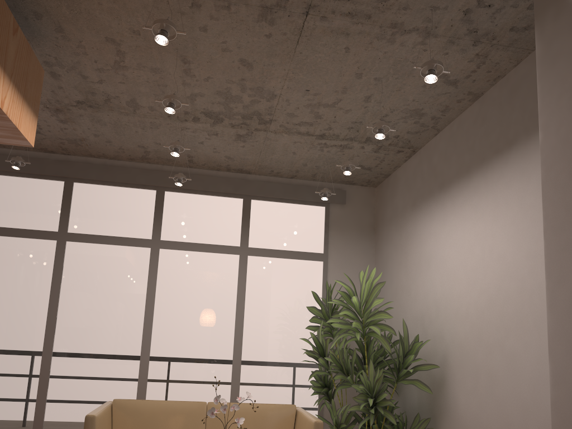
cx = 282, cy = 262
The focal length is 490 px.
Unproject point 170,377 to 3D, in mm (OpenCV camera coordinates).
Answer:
(-1242, 1282, 5474)

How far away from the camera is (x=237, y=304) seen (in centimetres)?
572

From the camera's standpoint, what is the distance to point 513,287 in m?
3.35

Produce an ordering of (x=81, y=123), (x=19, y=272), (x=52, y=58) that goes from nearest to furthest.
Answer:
(x=52, y=58)
(x=81, y=123)
(x=19, y=272)

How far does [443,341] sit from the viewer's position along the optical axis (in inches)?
167

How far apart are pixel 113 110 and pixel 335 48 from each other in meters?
2.20

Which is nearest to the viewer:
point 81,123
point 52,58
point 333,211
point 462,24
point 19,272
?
point 462,24

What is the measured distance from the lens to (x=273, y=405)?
4.44 meters

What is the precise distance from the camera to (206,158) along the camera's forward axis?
18.2 feet

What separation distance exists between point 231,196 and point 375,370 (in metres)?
2.64

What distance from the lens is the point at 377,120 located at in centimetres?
444

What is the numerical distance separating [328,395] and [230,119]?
2.93 meters

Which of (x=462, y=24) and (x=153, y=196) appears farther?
(x=153, y=196)

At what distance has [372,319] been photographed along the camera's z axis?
4.21 m

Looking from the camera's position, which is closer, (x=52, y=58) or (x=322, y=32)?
(x=322, y=32)

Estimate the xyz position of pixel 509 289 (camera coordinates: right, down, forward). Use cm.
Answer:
(156, 18, 340)

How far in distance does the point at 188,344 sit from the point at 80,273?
144 centimetres

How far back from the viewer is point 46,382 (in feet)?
17.2

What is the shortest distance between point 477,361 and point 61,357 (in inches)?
165

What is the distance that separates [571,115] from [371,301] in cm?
258

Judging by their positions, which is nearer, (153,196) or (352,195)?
(153,196)

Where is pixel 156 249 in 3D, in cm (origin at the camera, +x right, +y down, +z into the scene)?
(-145, -15, 566)

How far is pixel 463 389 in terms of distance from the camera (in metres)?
3.88
